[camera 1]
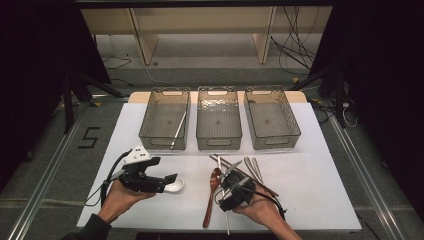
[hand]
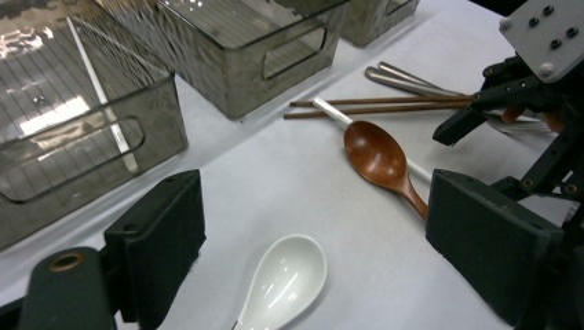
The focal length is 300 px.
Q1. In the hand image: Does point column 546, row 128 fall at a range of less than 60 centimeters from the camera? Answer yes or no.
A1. Yes.

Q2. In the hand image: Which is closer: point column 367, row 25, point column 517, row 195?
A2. Point column 517, row 195, it seems.

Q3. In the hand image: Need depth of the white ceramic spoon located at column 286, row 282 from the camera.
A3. 19.1 centimeters from the camera.

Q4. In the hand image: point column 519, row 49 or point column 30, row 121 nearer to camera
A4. Point column 519, row 49 is closest.

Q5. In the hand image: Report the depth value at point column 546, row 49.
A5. Point column 546, row 49 sits about 17.4 centimeters away.

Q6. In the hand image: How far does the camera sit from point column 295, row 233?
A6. 22.4 centimeters from the camera.

